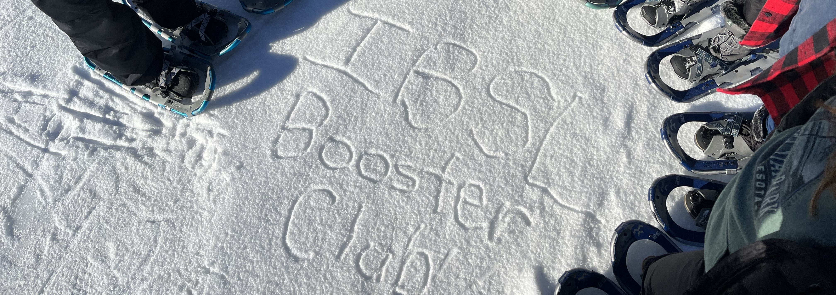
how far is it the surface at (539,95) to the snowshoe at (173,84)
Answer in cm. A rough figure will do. ~137 centimetres
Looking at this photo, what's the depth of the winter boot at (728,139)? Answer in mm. It's roughly 1711 millimetres from the lens.
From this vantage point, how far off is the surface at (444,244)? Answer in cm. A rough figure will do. Looks like 172 centimetres.
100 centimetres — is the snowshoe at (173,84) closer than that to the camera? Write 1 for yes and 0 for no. 0
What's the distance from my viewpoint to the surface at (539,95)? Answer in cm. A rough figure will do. Maybe 190 centimetres.
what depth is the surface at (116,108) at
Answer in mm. 1961 millimetres, roughly.
